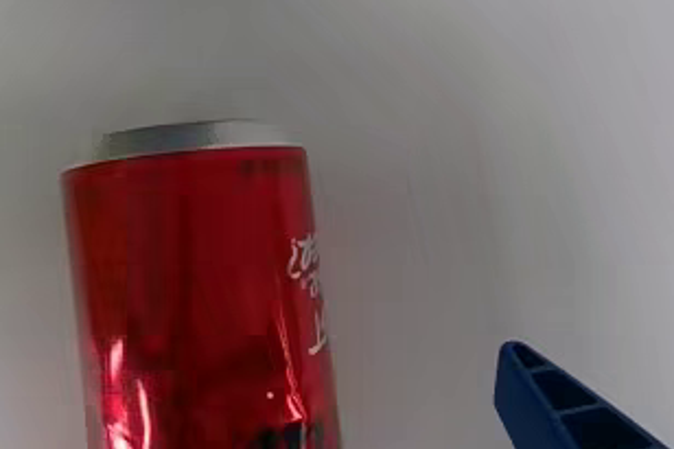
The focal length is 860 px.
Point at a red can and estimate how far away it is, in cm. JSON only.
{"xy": [213, 423], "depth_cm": 15.5}
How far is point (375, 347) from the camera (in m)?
0.205
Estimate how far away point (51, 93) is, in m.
0.218
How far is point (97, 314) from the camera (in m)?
0.164
